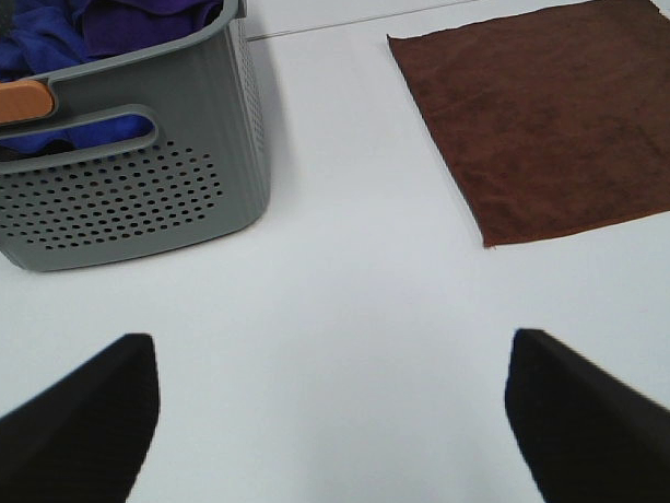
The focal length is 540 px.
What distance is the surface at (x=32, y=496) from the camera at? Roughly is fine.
7cm
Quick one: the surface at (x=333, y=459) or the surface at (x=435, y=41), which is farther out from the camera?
The surface at (x=435, y=41)
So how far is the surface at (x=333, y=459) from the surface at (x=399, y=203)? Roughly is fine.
23cm
